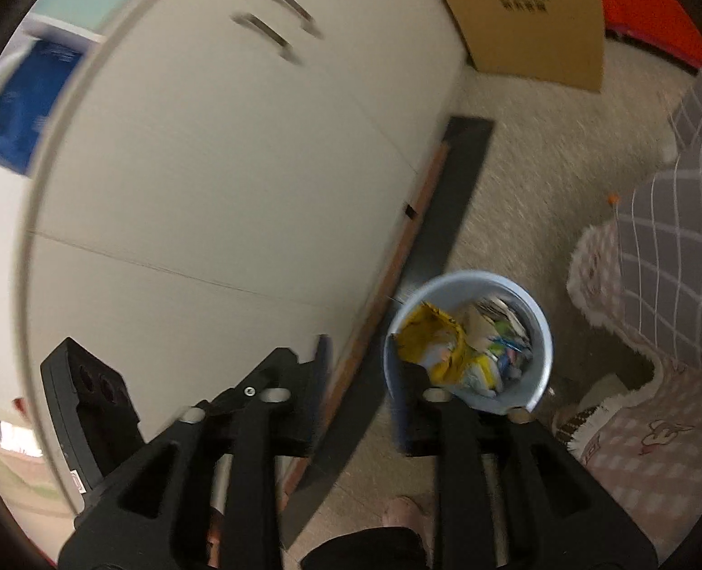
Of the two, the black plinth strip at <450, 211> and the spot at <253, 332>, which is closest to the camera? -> The spot at <253, 332>
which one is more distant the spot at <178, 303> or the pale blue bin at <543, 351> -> The spot at <178, 303>
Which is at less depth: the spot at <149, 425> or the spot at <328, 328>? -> The spot at <149, 425>
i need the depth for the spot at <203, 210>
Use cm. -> 32.4 cm
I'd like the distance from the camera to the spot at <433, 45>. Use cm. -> 49.8 cm
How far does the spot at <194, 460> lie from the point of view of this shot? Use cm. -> 5.3 cm
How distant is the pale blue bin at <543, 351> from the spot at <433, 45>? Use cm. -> 73.6 cm
